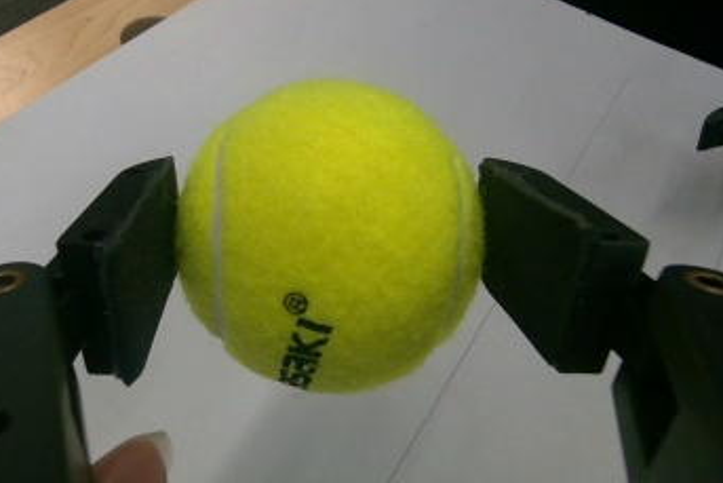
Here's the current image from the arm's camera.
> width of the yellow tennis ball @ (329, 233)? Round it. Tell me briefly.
It's about 7 cm across.
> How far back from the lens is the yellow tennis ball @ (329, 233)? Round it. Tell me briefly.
Estimated at 8 cm.
